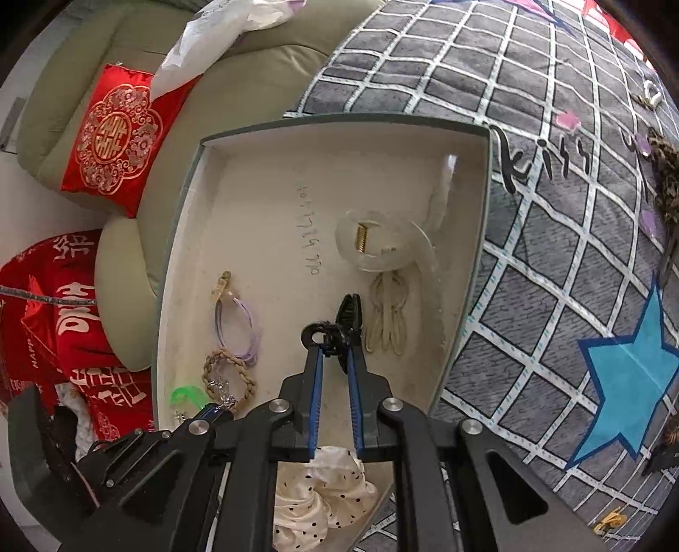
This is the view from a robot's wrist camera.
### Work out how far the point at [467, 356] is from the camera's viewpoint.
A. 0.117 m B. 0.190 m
A

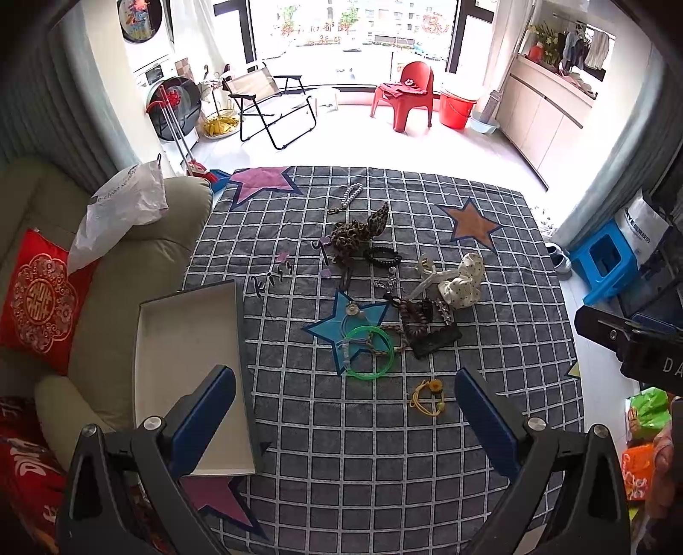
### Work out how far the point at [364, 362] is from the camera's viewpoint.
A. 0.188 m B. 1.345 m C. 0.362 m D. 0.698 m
C

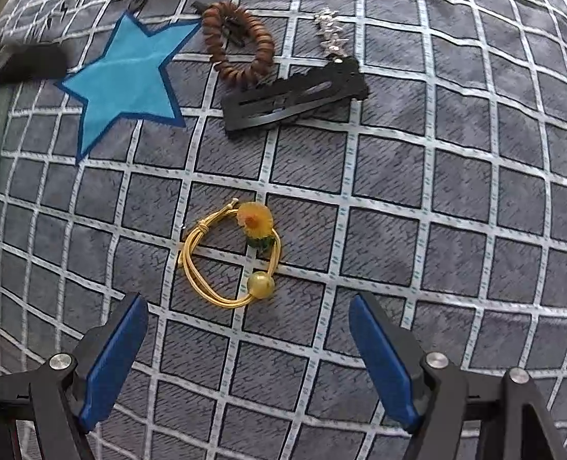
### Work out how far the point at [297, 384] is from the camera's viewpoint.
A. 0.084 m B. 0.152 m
B

